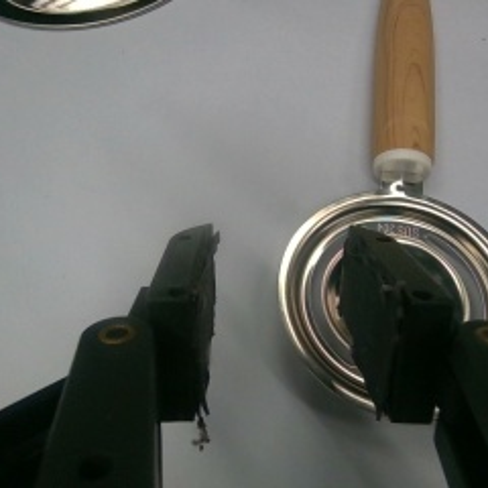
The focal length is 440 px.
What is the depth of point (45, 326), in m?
0.15
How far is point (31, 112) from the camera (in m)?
0.19
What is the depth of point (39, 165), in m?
0.18
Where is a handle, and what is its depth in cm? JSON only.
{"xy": [405, 35], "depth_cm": 17.6}
